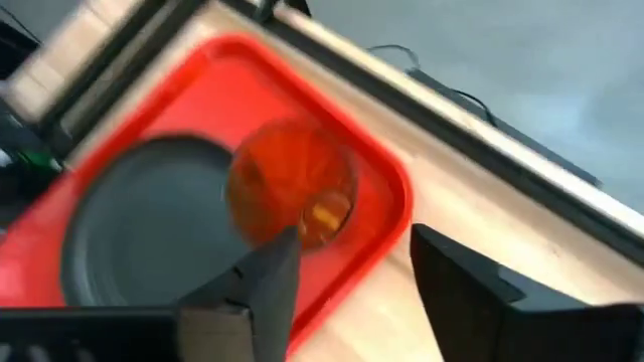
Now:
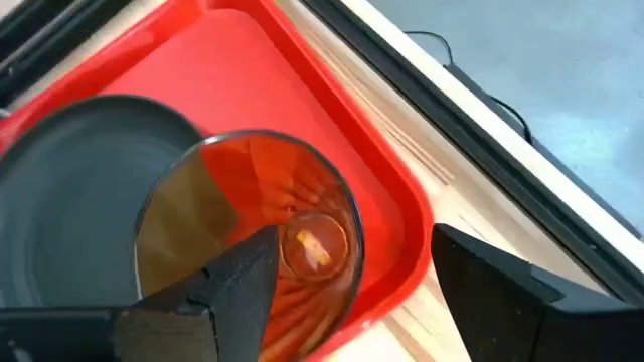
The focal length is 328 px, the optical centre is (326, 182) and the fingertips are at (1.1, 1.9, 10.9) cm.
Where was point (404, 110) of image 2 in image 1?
[379, 110]
